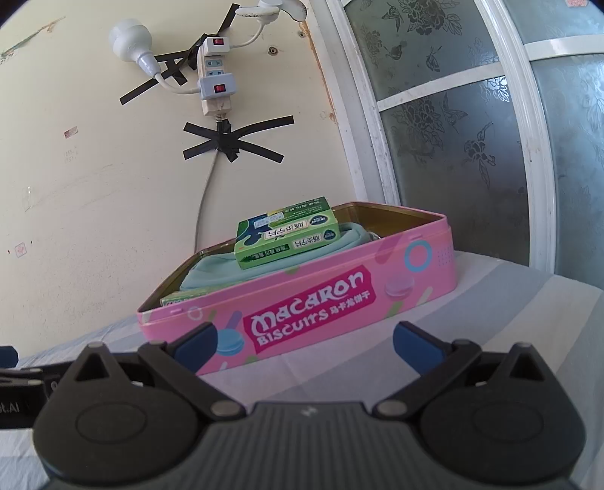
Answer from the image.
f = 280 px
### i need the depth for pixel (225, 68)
442 millimeters

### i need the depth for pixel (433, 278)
230 millimeters

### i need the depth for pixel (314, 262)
208 millimeters

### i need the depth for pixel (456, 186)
415 millimeters

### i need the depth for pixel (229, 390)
193 millimeters

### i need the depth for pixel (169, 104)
416 millimeters

